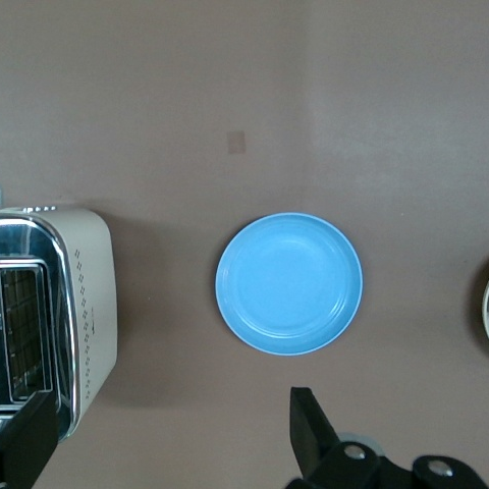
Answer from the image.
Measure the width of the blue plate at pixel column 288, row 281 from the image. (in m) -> 0.201
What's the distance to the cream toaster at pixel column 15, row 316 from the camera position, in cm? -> 40.0
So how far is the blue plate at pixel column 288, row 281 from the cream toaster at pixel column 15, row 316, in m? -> 0.348
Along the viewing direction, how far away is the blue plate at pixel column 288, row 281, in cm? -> 55.4
